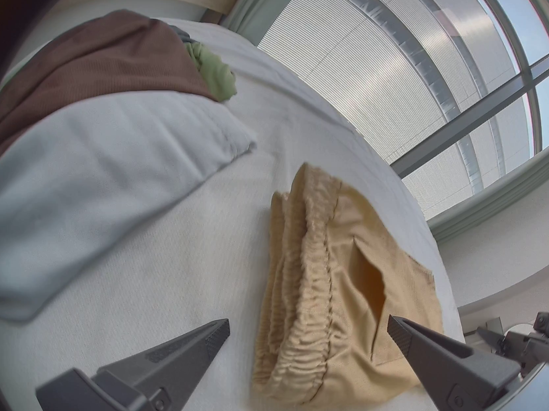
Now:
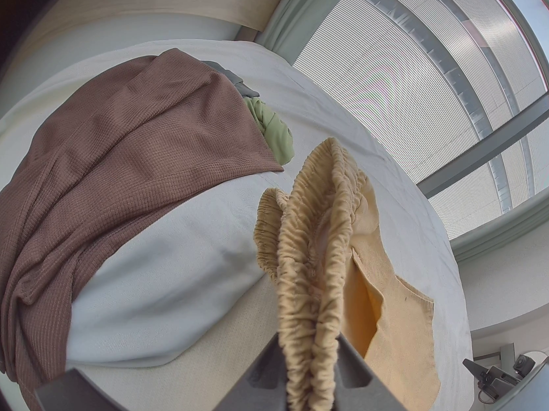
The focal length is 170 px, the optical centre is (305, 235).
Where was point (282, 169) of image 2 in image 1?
[217, 100]
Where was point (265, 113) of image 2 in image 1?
[203, 52]
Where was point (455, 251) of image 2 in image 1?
[432, 231]
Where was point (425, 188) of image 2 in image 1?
[399, 169]
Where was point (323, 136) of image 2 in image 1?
[281, 96]
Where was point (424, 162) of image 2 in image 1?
[395, 143]
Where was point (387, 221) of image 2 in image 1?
[358, 182]
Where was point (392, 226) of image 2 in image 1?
[364, 188]
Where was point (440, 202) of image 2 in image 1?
[414, 183]
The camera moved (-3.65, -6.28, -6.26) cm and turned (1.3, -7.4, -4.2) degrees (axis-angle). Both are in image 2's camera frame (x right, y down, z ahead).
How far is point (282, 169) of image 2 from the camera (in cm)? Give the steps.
In image 1: (217, 100)
Lens distortion: too large to triangulate
Depth by eye ≈ 21.4 cm
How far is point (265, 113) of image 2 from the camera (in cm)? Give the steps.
In image 1: (203, 52)
Lens distortion: too large to triangulate
Depth by eye ≈ 20.5 cm
